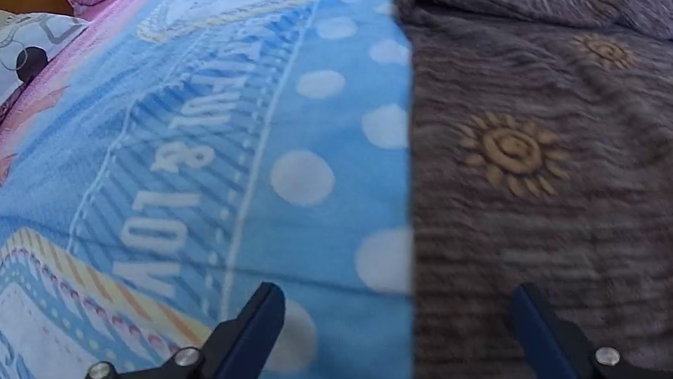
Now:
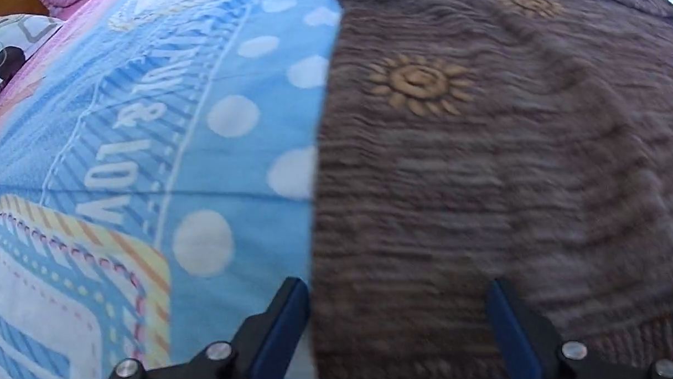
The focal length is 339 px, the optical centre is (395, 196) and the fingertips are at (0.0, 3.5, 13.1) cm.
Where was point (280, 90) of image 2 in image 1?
[357, 148]
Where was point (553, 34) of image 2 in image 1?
[635, 94]
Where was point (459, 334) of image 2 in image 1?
out of view
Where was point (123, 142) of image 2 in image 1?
[165, 192]
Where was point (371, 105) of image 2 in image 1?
[467, 180]
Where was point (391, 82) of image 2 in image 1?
[483, 150]
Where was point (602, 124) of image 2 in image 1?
out of view
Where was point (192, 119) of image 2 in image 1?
[250, 174]
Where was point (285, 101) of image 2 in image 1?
[365, 163]
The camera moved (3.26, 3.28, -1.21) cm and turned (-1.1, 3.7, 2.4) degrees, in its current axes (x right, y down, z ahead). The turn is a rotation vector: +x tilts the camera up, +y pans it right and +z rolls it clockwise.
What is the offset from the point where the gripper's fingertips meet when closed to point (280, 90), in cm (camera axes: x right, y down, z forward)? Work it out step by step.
In image 1: (357, 148)
Lens distortion: too large to triangulate
Depth by eye ≈ 17.2 cm
Right of the camera ≈ -6.3 cm
Down from the camera ≈ -5.8 cm
From the fingertips = (right, down, depth) - fingertips = (-6.3, -5.8, 17.2) - (0.0, 3.5, 13.1) = (-6.3, -9.3, 4.1) cm
Is that point where the fingertips would close? no
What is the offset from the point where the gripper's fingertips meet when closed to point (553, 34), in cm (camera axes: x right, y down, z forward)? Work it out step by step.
In image 1: (635, 94)
Lens distortion: too large to triangulate
Depth by eye ≈ 18.7 cm
Right of the camera ≈ 10.4 cm
Down from the camera ≈ -10.6 cm
From the fingertips = (right, down, depth) - fingertips = (10.4, -10.6, 18.7) - (0.0, 3.5, 13.1) = (10.4, -14.1, 5.6) cm
Is that point where the fingertips would close? no
